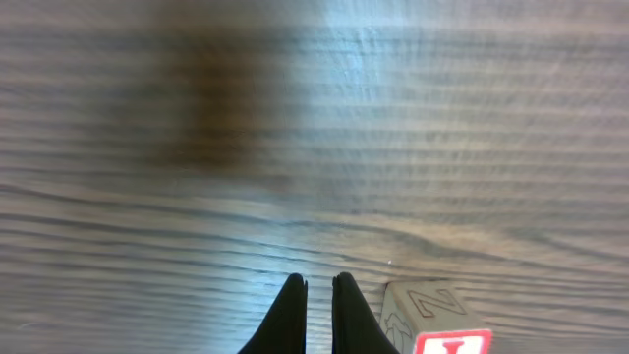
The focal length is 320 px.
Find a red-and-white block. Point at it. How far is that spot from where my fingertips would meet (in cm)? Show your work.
Where the fingertips would meet: at (312, 290), depth ≈ 9.5 cm
Red-and-white block: at (428, 324), depth ≈ 11.7 cm
Ahead = object depth - fingertip depth = 11.7 - 9.5 = 2.2 cm
Right of the fingertips ≈ 4.3 cm
Down from the fingertips ≈ 2.0 cm
Distance = √(ahead² + right² + down²) = √(2.2² + 4.3² + 2.0²) = 5.2 cm
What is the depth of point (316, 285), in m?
0.14
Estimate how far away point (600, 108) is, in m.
0.13
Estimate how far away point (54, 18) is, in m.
0.09
